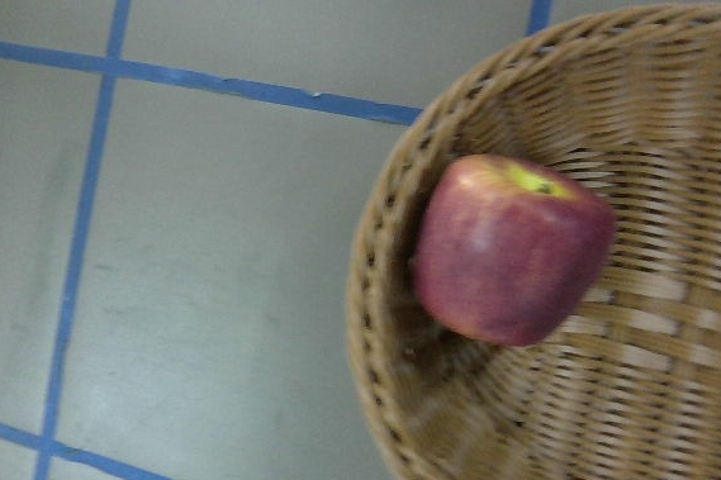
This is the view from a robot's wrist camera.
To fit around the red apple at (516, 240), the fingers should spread 2.8 in.
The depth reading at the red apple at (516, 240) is 8.7 in.
